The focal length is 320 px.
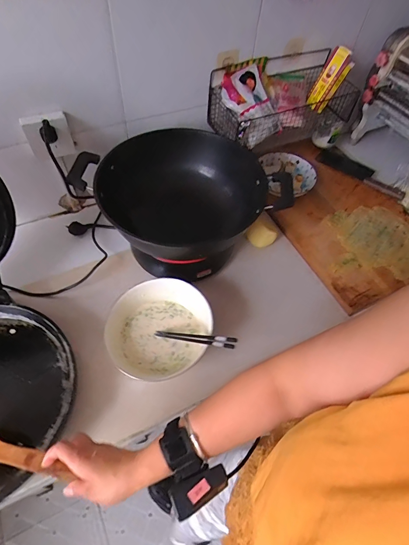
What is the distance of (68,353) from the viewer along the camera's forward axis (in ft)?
1.951

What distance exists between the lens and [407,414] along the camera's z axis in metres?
0.205

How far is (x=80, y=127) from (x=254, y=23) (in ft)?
1.481

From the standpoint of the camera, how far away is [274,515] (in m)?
0.270

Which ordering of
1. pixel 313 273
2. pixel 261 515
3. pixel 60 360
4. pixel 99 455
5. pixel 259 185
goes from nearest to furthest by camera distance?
1. pixel 261 515
2. pixel 99 455
3. pixel 60 360
4. pixel 259 185
5. pixel 313 273

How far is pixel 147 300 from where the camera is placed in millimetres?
676

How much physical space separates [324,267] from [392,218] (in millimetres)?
265

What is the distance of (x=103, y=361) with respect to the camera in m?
0.657

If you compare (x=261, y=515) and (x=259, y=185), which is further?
(x=259, y=185)

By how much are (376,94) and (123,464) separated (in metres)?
1.065

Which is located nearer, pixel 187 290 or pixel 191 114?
pixel 187 290

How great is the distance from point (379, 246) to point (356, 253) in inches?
2.83

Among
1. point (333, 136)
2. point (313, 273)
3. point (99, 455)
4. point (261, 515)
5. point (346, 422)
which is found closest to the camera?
point (346, 422)

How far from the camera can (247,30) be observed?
734mm

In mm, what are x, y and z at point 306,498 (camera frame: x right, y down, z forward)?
(78, 172, 246)

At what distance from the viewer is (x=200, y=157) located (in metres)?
0.754

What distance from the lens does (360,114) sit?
3.138 ft

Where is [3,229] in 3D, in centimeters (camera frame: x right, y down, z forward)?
(-34.8, -7.5, 56.1)

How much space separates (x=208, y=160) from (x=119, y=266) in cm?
32.0

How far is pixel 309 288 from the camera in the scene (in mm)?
815

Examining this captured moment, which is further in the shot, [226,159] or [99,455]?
[226,159]

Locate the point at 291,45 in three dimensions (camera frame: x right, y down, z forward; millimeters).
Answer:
(199, -523, 745)

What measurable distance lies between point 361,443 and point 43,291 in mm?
691
